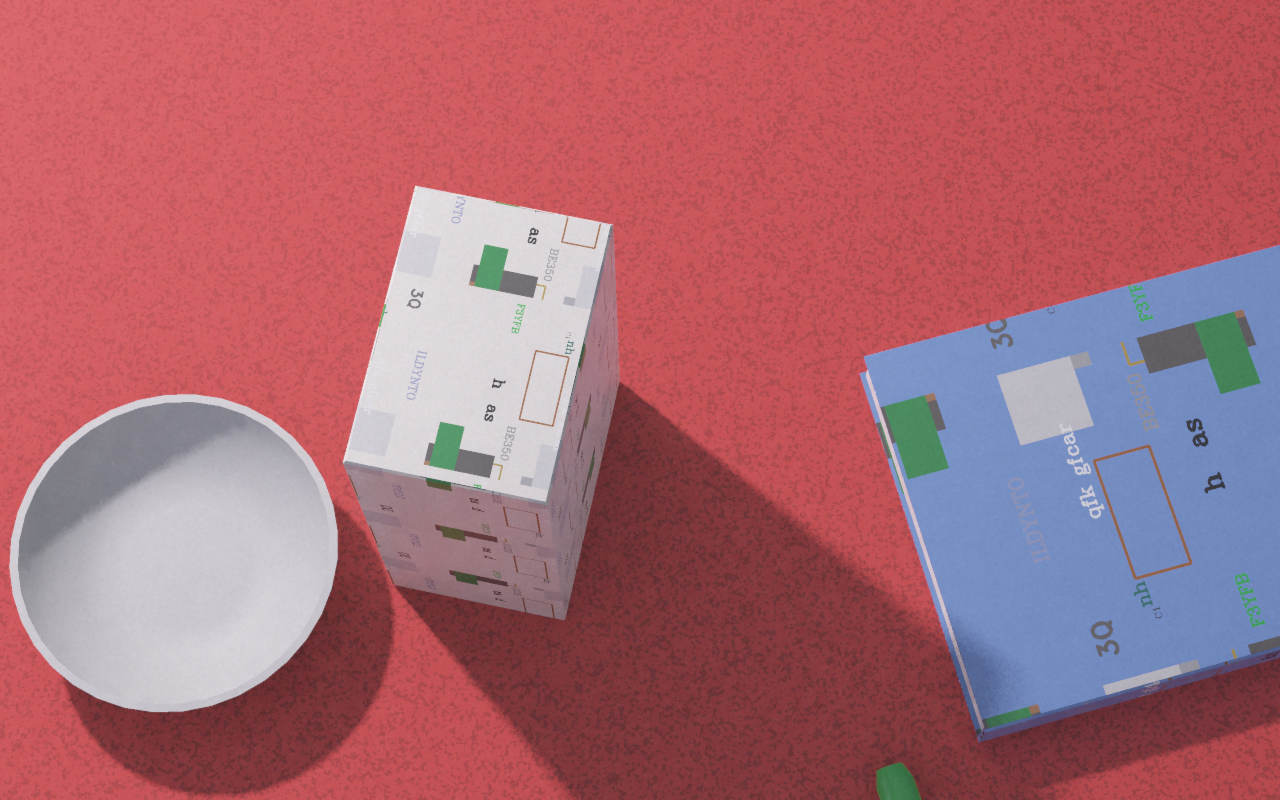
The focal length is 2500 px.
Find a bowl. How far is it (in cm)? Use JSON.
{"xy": [173, 553], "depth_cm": 94.2}
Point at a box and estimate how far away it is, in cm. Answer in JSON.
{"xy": [488, 401], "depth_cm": 79.6}
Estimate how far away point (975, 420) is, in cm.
93.9
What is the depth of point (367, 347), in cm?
97.2
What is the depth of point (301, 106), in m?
1.004
